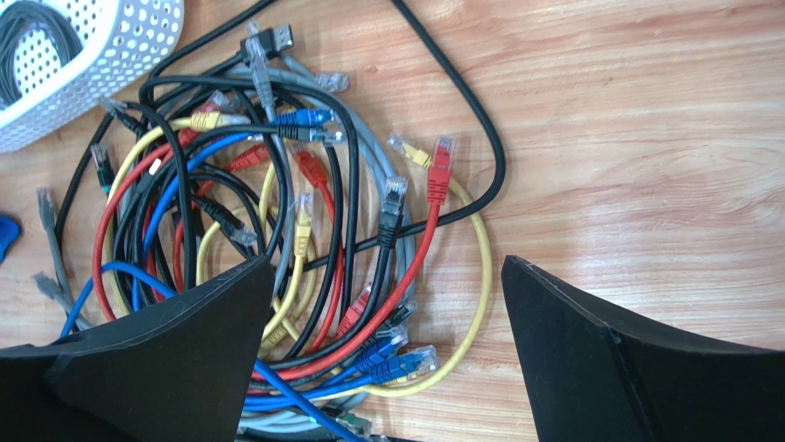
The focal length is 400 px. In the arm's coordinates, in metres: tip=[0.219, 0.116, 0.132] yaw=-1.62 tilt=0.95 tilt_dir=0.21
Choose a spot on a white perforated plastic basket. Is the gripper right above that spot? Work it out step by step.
White perforated plastic basket: pixel (129, 29)
Spot straight below the gripper: (450, 249)
Error right in the image ~ -0.210 m
Error up in the image ~ 0.154 m
Image right, in the arm's axes = (cos(yaw), sin(yaw)) = (cos(-1.62), sin(-1.62)) = (-0.049, -0.999)
Image up, in the arm's axes = (-sin(yaw), cos(yaw)) = (0.999, -0.049)
Move = error right * image right + error up * image up = -0.210 * (-0.049, -0.999) + 0.154 * (0.999, -0.049) = (0.164, 0.202) m
Target = tip + move = (0.219, 0.116) + (0.164, 0.202) = (0.383, 0.318) m
Distance to move = sqrt(0.164**2 + 0.202**2) = 0.260 m
Lined up (within 0.02 m)? 0.260 >= 0.02, so no
